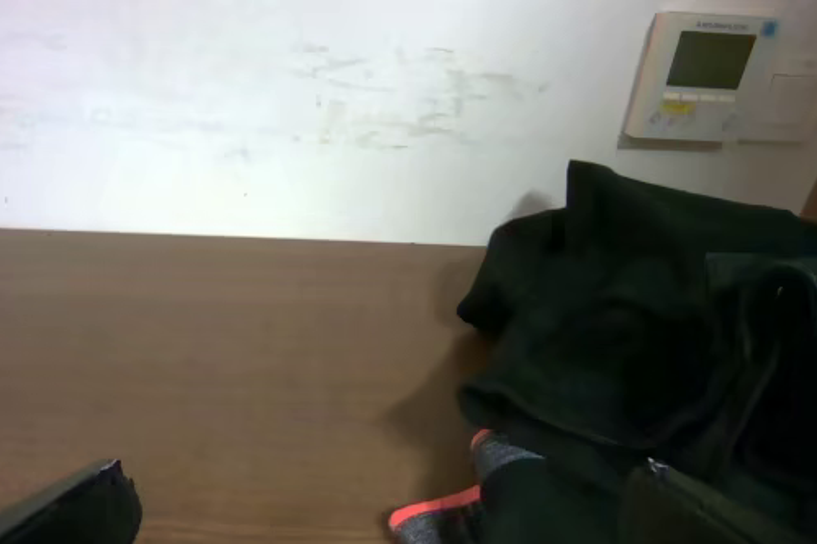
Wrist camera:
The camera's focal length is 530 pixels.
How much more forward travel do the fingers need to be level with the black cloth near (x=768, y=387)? About 4.6 in.
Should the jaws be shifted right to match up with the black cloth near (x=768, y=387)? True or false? True.
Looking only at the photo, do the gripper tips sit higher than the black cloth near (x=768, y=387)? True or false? False.
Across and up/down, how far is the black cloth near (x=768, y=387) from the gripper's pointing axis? Right 6.6 in / down 2.3 in.
